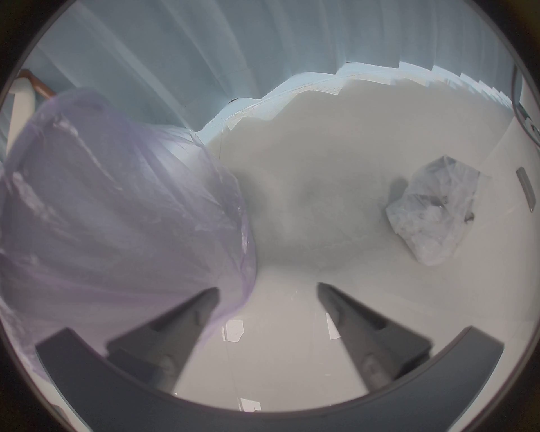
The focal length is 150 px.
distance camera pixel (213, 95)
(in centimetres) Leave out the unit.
33.7
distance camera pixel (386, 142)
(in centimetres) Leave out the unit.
19.8
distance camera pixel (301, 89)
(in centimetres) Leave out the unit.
34.8
